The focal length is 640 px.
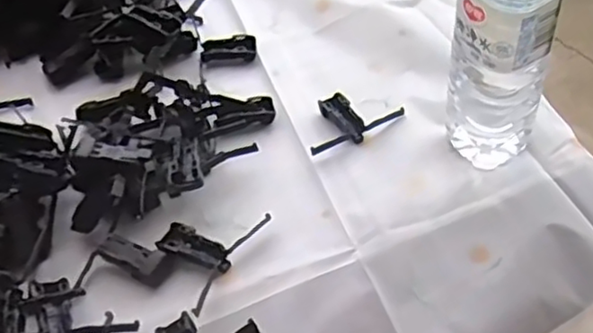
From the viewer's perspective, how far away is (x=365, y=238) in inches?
17.37

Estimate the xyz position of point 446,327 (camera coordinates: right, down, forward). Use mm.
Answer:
(95, 101, 392)

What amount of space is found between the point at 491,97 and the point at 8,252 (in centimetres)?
33.6

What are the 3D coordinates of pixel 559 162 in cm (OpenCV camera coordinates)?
(20.2, -0.3, 46.2)

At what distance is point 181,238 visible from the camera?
0.446 m

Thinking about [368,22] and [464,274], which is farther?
[368,22]

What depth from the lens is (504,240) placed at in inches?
16.70

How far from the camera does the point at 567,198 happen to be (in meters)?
0.438

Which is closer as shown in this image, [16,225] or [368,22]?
[16,225]

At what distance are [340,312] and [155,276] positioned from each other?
123 millimetres

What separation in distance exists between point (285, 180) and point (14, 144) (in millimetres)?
182

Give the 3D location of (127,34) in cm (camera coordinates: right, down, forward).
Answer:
(-13.7, -11.1, 57.1)

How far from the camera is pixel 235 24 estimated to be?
0.608 m

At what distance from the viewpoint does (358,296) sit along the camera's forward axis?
410mm

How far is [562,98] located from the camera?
129.9 centimetres

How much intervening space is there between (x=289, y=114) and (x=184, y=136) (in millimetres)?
82

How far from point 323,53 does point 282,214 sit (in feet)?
0.593

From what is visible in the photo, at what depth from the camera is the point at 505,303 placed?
39.5 cm

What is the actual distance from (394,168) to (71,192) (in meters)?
0.225

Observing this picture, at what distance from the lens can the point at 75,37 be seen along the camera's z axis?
1.905 feet
